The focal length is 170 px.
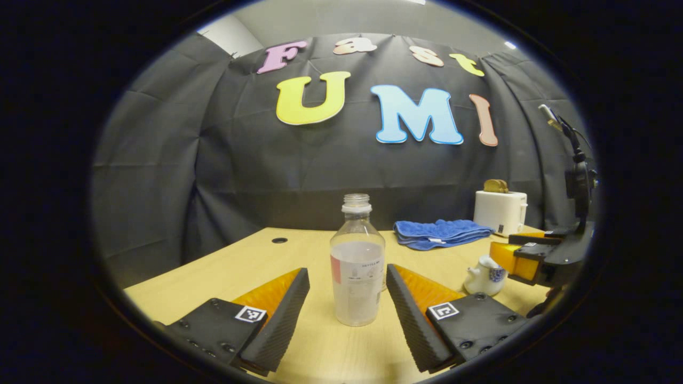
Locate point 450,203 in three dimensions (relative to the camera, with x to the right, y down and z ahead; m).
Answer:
(0.421, 0.043, 0.568)

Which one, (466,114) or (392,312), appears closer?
(392,312)

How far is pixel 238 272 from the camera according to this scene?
0.304m

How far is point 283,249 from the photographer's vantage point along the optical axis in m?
0.464

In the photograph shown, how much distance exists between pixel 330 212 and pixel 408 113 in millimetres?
516

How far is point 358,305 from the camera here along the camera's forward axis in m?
0.156

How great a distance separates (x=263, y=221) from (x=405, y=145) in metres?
0.650

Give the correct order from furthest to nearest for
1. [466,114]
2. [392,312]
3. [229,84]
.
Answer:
[229,84] > [466,114] > [392,312]

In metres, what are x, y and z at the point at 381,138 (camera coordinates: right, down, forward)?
(0.138, -0.220, 0.559)

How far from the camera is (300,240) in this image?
54.3cm

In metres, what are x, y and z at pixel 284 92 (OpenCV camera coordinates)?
(-0.248, -0.492, 0.576)

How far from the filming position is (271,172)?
2.025 ft

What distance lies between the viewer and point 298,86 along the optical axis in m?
0.572

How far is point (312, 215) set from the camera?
2.043ft

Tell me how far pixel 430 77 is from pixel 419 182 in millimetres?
551

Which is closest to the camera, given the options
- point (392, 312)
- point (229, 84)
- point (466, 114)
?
point (392, 312)

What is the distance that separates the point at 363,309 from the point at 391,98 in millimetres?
705

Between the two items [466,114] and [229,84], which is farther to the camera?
[229,84]

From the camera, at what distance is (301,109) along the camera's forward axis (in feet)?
1.886

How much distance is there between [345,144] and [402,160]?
211 millimetres

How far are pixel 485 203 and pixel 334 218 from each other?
58.6 centimetres

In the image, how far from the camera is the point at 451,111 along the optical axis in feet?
1.698

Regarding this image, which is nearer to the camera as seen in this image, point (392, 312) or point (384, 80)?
point (392, 312)
